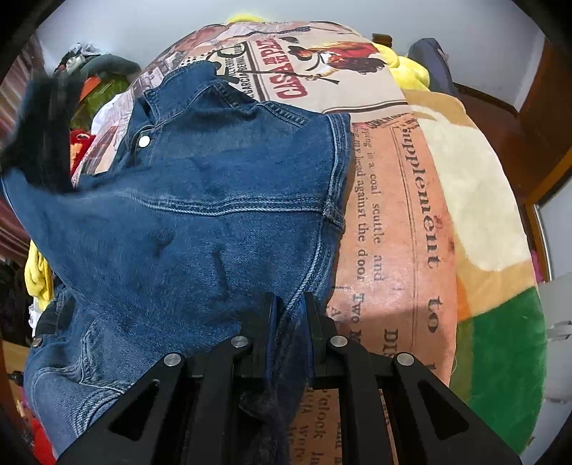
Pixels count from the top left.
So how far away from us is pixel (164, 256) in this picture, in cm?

about 13.4 centimeters

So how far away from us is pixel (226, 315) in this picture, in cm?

about 12.4 centimeters

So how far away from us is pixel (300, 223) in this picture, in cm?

about 14.4 centimeters

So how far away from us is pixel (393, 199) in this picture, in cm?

about 15.5 centimeters

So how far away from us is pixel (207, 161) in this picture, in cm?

about 17.9 centimeters

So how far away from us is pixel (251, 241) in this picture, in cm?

about 14.1 centimeters

